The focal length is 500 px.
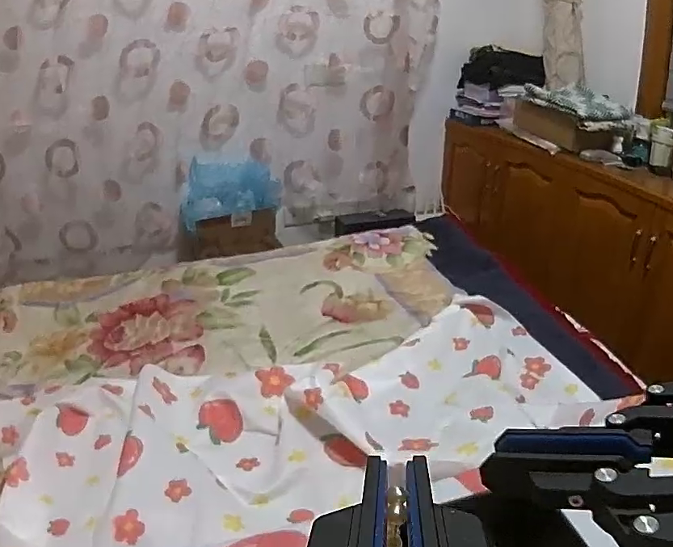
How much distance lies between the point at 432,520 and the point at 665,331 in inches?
58.57

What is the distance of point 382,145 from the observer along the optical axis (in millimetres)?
2070

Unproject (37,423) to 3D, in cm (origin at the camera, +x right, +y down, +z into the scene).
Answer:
(-47.8, 21.2, 65.4)

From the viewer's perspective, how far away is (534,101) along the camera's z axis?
1.60 metres

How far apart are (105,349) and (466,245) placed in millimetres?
956

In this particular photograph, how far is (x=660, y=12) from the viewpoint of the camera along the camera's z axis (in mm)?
1408

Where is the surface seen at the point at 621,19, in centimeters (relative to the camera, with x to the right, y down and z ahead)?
(108.9, -108.3, 158.1)

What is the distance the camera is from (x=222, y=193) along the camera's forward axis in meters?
1.88

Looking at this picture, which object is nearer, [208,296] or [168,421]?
[168,421]

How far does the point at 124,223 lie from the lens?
6.079ft

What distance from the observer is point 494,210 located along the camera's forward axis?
1.97 m

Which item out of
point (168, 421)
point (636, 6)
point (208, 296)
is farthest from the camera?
point (636, 6)

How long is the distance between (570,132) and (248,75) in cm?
120.1

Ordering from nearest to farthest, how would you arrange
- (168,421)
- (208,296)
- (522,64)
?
(168,421) < (208,296) < (522,64)

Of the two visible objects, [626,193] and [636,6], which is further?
[636,6]

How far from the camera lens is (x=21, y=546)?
452 millimetres

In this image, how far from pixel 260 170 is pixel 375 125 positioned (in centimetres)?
50.9

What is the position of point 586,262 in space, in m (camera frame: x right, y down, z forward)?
(0.829, -0.055, 1.512)

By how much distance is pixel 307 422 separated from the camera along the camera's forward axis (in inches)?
27.57

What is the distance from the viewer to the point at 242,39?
174.9 cm

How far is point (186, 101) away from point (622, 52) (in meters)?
1.71

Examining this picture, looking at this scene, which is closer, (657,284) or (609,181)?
(657,284)

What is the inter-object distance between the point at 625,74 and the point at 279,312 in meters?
1.64
